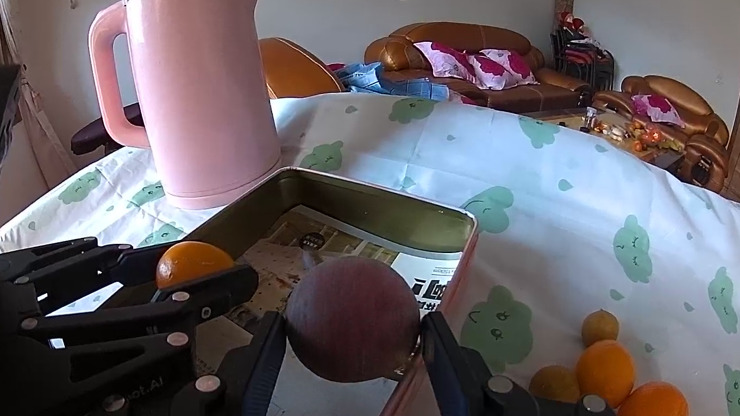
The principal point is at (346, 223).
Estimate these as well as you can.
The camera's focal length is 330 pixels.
Compute the position of the pink kettle relative to the camera in centimeters. Axis convention: x right, y down, z forward.
Answer:
(-12.6, -8.8, 27.1)
